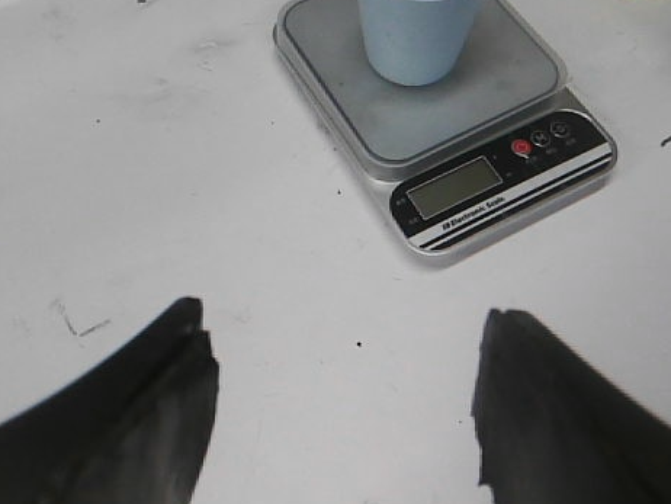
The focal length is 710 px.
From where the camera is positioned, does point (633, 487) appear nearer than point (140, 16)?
Yes

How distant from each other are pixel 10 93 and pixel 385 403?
314mm

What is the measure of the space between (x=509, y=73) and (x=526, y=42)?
0.095 ft

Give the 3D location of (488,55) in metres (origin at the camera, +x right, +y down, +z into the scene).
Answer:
(0.095, -0.121, 0.431)

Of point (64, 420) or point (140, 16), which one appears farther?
point (140, 16)

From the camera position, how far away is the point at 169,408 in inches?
3.91

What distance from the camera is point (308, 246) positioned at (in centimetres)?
41.5

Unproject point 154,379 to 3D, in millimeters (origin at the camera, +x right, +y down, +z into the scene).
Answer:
(-23, 16, 94)

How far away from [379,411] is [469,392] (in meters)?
0.048

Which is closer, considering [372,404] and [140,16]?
[372,404]

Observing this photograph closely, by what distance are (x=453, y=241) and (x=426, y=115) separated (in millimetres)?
78

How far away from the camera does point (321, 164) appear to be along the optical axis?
44.0cm

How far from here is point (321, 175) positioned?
0.437 meters

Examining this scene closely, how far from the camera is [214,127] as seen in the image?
45.5cm

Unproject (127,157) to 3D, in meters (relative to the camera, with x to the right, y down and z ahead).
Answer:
(-0.129, -0.059, 0.445)

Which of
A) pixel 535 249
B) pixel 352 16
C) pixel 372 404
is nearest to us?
pixel 372 404

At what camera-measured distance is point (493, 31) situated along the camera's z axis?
44.1 centimetres

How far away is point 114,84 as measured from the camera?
1.545ft

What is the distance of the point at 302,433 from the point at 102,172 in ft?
0.662

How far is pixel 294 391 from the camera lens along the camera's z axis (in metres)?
0.378

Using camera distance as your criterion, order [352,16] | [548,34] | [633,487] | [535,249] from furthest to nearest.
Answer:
[548,34] → [352,16] → [535,249] → [633,487]

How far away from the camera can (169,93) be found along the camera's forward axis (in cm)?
46.7

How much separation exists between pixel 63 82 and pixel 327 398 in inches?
10.84
